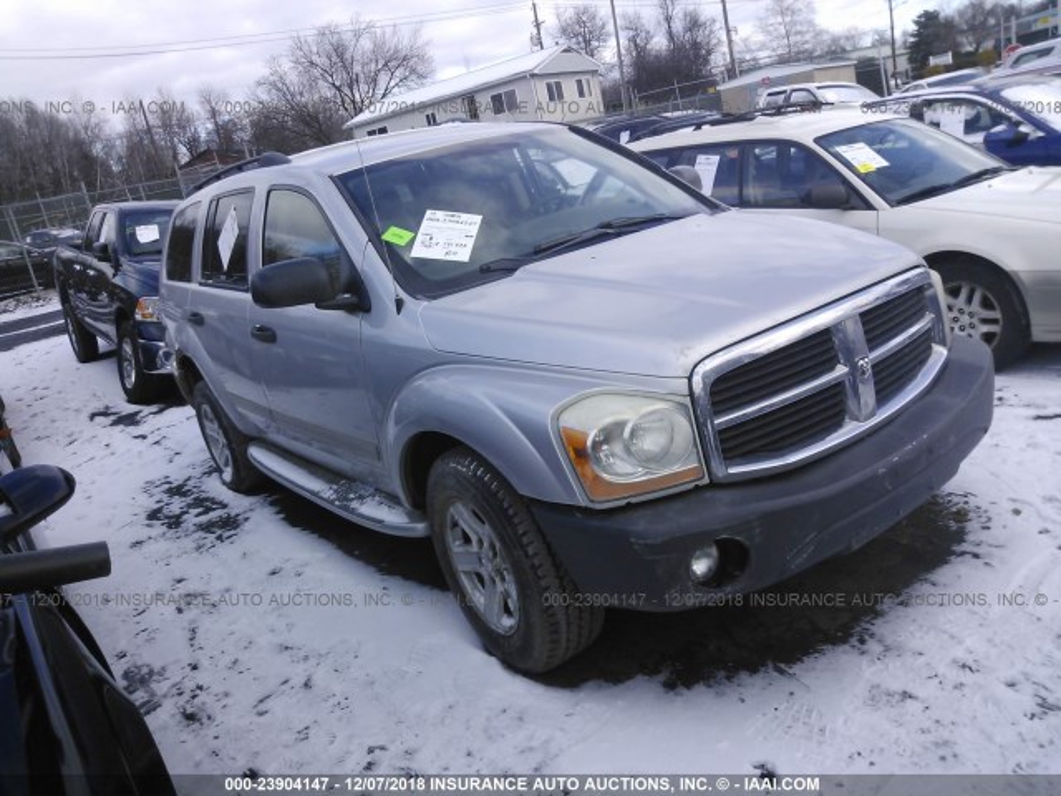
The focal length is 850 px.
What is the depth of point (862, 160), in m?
5.719
